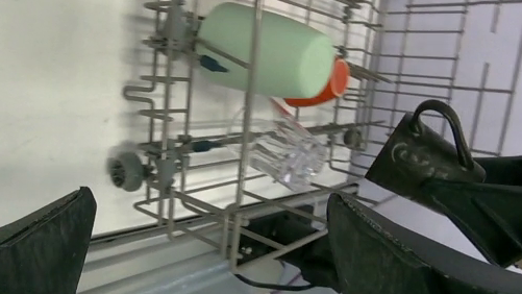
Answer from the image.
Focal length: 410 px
- Which side of the gripper, from the camera's view, would an incorrect description put the mug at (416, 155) on, left or right?
a. right b. left
- b
- Hit the mug from its right side, as seen in the image: would it move toward the picture's middle?
a. no b. yes
- b
